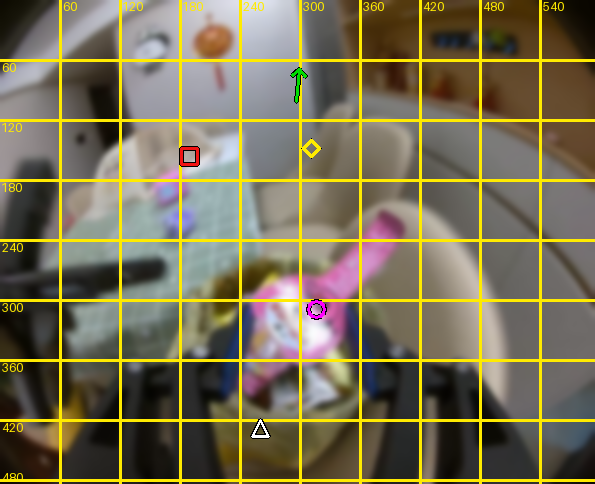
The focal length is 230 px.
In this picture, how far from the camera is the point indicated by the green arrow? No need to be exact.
1.6 meters
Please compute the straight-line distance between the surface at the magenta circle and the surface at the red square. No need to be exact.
1.0 meters
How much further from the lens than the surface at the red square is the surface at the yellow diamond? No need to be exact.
1.3 meters
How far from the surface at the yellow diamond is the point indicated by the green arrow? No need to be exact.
0.9 meters
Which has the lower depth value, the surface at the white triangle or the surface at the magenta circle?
The surface at the magenta circle
